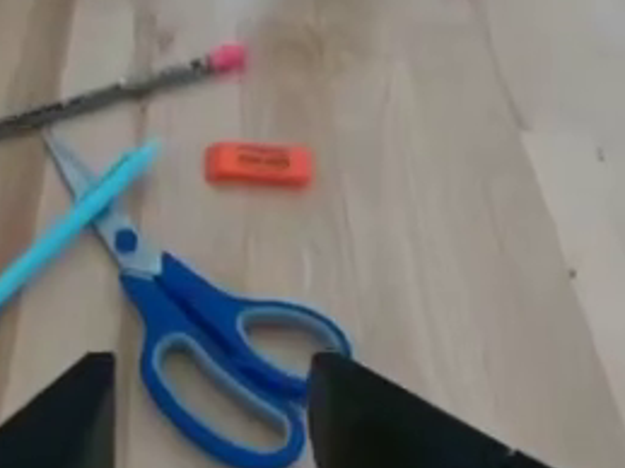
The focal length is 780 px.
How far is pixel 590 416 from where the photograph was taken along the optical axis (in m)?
0.32

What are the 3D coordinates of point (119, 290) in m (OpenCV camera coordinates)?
(-0.080, 0.024, 0.316)

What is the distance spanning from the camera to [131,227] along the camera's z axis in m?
0.33

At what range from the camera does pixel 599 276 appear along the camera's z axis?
37.0 cm

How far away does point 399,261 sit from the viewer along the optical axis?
35.5 cm

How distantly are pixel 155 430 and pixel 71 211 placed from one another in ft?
0.35

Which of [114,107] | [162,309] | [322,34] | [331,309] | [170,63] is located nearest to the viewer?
[162,309]

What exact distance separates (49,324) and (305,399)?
4.11 inches

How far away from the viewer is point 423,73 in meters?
0.45

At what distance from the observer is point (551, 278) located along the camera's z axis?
0.36 metres

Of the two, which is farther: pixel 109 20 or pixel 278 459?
pixel 109 20

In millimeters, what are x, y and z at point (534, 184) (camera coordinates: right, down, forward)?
(101, -23, 402)

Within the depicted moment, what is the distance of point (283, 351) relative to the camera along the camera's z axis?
31.3 cm

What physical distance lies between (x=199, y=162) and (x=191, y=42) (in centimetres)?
9.5

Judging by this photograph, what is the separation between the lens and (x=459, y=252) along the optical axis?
1.197ft

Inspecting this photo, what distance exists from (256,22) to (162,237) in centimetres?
17.0

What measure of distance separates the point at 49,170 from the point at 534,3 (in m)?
0.31

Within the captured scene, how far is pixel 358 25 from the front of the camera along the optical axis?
46.5 centimetres

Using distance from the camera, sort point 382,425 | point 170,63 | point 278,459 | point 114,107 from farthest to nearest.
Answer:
1. point 170,63
2. point 114,107
3. point 278,459
4. point 382,425

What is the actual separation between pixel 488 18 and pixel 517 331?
221mm

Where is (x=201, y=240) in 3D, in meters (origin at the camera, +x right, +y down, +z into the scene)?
(-0.049, 0.003, 0.342)

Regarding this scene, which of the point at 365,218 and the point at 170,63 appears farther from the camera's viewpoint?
the point at 170,63
